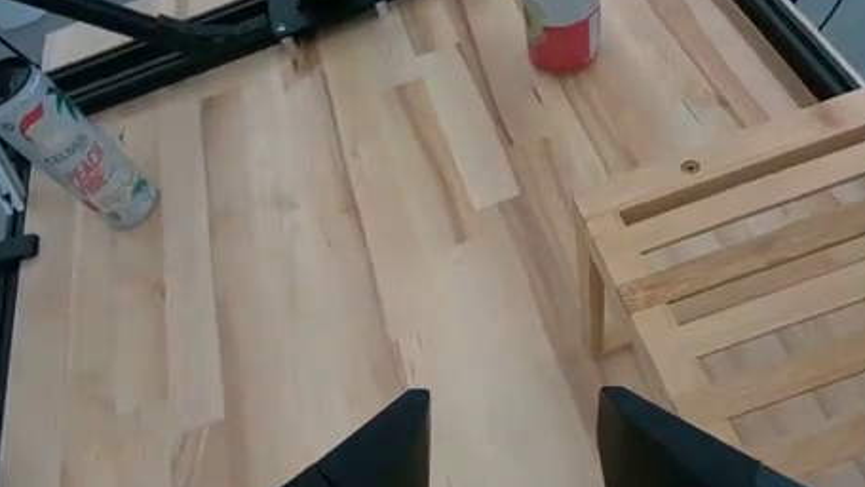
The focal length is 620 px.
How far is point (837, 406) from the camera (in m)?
0.359
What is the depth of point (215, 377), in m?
0.480
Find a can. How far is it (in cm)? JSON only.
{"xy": [21, 107], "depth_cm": 45.2}
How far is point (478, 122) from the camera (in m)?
0.551
